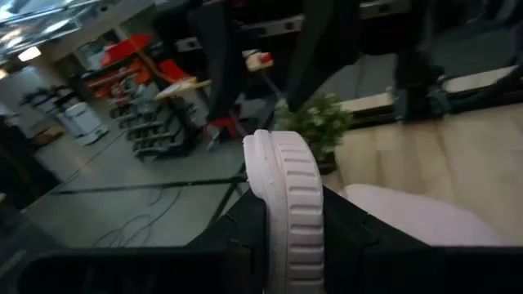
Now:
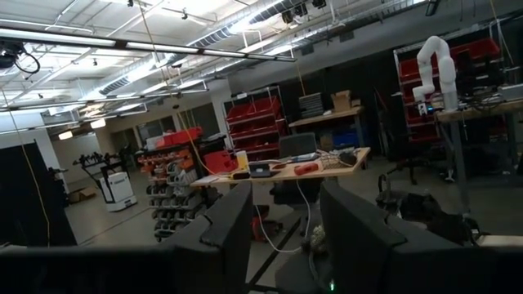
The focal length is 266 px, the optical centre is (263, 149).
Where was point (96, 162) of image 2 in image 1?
[46, 98]
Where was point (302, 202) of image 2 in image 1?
[271, 93]
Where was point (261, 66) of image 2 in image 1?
out of view
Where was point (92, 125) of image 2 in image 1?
[22, 57]
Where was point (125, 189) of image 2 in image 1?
[90, 120]
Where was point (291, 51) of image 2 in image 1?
out of view
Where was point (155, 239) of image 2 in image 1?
[138, 159]
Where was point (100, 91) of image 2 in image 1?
[9, 10]
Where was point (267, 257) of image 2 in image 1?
hidden
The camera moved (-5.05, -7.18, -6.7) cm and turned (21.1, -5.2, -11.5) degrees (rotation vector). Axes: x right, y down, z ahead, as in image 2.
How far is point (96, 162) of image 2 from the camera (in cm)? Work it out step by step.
Match in image 1: (46, 98)
Lens distortion: small
Corrected for the turn = (46, 98) rotated by (-21.1, 5.2, 11.5) degrees = (92, 160)
Disparity in x = 92 - 96 = -4 px, too small to triangulate
Depth ≈ 575.7 cm
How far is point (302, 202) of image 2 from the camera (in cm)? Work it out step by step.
Match in image 1: (271, 93)
Lens distortion: small
Corrected for the turn = (271, 93) rotated by (-21.1, 5.2, 11.5) degrees = (296, 197)
Disparity in x = 296 - 302 = -6 px, too small to triangulate
Depth ≈ 280.9 cm
